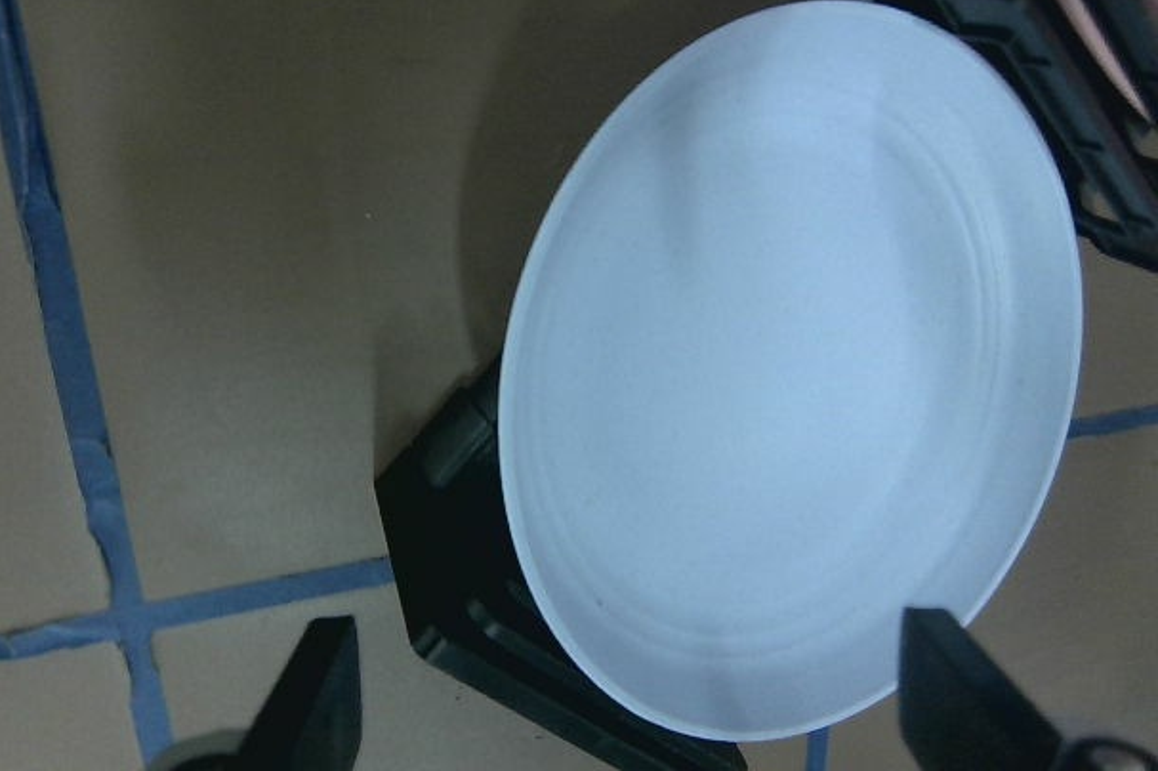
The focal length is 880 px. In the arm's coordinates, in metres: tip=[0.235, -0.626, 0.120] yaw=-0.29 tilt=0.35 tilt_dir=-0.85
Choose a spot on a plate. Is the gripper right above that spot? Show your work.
Plate: pixel (796, 336)
Going straight down, the gripper lands at: (519, 463)
Offset right in the image ≈ 0.100 m
Offset up in the image ≈ 0.012 m
Image right, in the arm's axes = (cos(yaw), sin(yaw)) = (cos(-0.29), sin(-0.29)) = (0.958, -0.286)
Image up, in the arm's axes = (-sin(yaw), cos(yaw)) = (0.286, 0.958)
Move = offset right · image right + offset up · image up = 0.100 · (0.958, -0.286) + 0.012 · (0.286, 0.958) = (0.099, -0.017) m
Goal = tip + move = (0.235, -0.626) + (0.099, -0.017) = (0.334, -0.643) m
Distance to move = √(0.099² + (-0.017)²) = 0.100 m
Lined up (within 0.02 m)? 0.100 ≥ 0.02, so no
